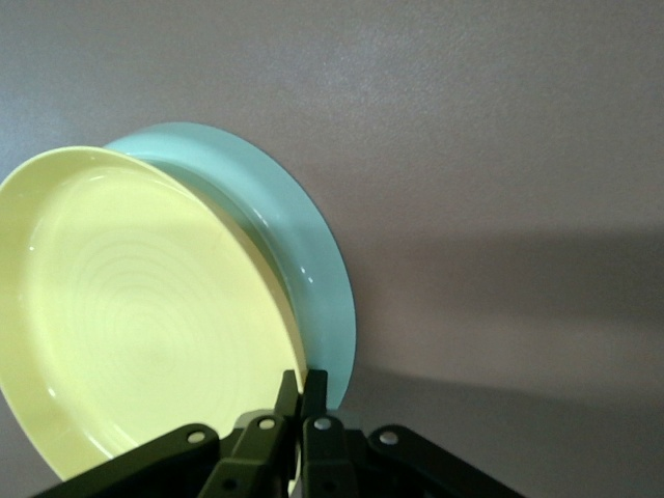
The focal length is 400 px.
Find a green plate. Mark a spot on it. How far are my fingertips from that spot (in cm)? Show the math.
Where the fingertips would meet: at (308, 396), depth ≈ 16.4 cm
Green plate: at (311, 258), depth ≈ 16.8 cm
Ahead = object depth − fingertip depth = 16.8 − 16.4 = 0.4 cm
Right of the fingertips ≈ 0.1 cm
Down from the fingertips ≈ -5.6 cm
Total distance = √(ahead² + right² + down²) = √(0.4² + 0.1² + (-5.6)²) = 5.6 cm
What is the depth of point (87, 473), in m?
0.096
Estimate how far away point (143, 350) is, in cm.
19.7
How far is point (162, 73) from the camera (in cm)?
18.7
